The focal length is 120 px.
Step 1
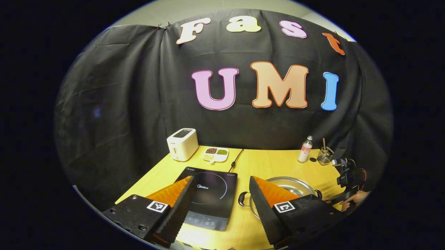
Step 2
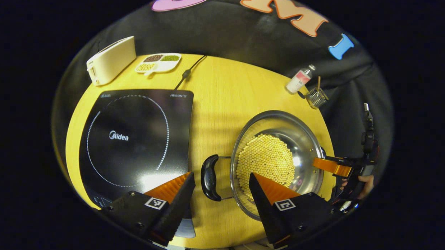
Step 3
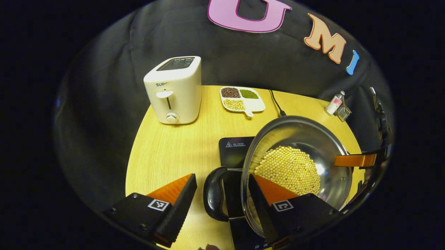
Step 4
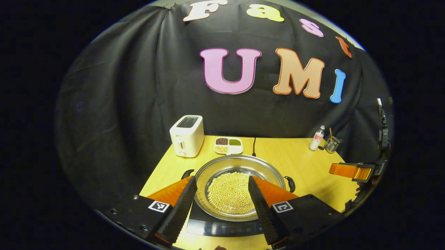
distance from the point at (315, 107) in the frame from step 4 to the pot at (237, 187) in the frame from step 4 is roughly 27.1 inches
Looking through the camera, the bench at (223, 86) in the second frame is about 13.3 inches away.
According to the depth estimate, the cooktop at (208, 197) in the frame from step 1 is 13.4 inches from the camera.
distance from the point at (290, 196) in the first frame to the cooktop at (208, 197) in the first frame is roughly 14.3 inches
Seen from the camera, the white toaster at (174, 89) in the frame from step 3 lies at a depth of 8.2 inches.
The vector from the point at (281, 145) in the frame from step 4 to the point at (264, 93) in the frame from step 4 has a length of 14.6 inches.
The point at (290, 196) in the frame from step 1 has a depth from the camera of 3.0 inches.
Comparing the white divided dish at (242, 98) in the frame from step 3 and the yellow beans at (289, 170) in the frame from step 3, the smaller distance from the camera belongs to the yellow beans.
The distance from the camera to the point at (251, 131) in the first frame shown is 27.9 inches.
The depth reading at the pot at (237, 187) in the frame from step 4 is 12.5 inches.
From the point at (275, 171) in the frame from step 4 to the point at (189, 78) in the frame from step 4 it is 25.3 inches.
